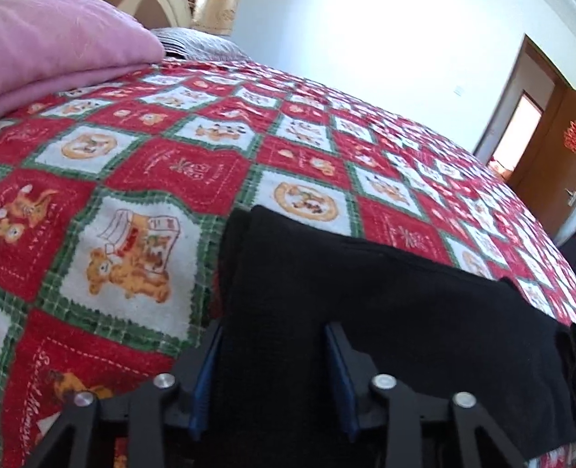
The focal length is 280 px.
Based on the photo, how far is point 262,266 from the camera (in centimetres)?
11.8

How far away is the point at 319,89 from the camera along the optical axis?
0.967 m

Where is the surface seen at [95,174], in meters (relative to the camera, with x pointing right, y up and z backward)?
(-0.136, 0.046, -0.162)

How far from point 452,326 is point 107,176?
0.253 m

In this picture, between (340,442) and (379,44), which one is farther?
(379,44)

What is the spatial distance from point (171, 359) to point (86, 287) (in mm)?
57

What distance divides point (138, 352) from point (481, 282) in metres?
0.242

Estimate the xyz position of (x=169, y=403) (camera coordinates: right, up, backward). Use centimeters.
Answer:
(-3.2, -4.5, -6.0)

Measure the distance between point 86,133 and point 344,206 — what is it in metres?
0.250

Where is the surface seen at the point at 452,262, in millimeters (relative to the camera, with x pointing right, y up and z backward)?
(154, -24, -227)

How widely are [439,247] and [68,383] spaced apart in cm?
29.3

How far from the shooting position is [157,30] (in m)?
0.814

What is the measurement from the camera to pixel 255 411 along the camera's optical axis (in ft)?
0.277

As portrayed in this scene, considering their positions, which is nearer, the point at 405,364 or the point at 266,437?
the point at 266,437

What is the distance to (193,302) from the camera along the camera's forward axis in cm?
12.0

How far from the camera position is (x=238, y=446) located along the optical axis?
0.076 meters

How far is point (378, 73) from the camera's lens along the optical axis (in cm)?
194.3

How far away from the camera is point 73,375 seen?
81mm

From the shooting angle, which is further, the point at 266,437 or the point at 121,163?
the point at 121,163

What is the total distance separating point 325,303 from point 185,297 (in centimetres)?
6.4

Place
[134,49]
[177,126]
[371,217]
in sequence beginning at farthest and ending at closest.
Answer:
1. [134,49]
2. [177,126]
3. [371,217]

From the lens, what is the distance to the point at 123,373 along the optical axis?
8.9cm

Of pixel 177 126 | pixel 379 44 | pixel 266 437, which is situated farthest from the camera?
pixel 379 44
